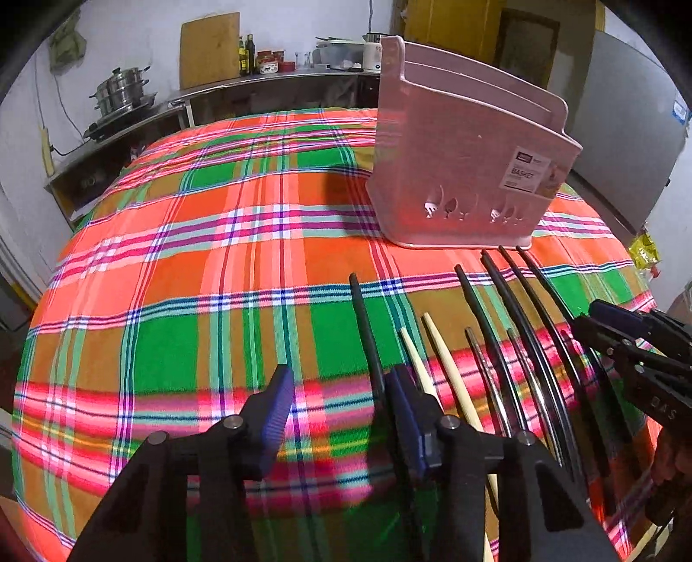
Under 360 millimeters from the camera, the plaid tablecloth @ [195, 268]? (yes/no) yes
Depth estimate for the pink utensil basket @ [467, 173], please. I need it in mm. approx. 139 millimeters
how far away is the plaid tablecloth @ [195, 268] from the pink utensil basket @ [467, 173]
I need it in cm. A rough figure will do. approx. 18 centimeters
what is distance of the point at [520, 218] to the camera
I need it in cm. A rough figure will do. approx. 17 centimeters
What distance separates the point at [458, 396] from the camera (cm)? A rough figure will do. approx. 12 centimeters
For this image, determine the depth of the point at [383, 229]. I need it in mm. approx. 189 millimeters
